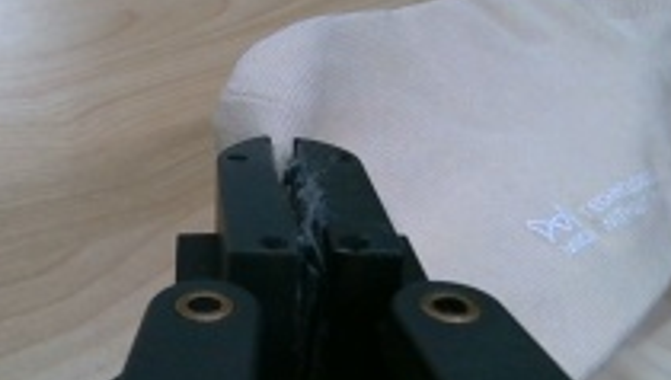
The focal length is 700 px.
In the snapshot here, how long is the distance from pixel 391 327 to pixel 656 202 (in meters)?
0.107

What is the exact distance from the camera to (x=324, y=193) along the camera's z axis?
9.5cm

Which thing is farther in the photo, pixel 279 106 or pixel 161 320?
pixel 279 106

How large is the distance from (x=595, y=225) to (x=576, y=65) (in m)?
0.050

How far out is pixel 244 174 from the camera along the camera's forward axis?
0.100 meters

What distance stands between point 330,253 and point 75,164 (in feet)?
0.476

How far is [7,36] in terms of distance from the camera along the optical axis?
230 mm

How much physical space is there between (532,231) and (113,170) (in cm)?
12.5

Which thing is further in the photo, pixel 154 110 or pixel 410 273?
pixel 154 110

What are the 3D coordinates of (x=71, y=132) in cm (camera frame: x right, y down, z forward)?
(-8.4, -1.9, 21.2)

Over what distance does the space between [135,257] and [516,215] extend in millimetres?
103

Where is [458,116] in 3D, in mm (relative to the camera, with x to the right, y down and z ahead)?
(26, -16, 157)

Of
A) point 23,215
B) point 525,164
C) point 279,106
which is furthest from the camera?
point 23,215

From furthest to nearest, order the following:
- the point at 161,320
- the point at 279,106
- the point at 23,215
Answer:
the point at 23,215 → the point at 279,106 → the point at 161,320

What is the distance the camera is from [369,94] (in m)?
0.149

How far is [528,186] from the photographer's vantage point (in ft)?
0.492

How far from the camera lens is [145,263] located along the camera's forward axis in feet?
0.623

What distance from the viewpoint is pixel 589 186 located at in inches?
6.12

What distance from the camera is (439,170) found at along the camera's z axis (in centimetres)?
14.5

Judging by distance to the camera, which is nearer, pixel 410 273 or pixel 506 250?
pixel 410 273

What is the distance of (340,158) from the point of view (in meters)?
0.108

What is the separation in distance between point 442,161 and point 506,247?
2.2 cm

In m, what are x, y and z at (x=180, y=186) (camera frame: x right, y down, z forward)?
(-0.049, -0.001, 0.212)
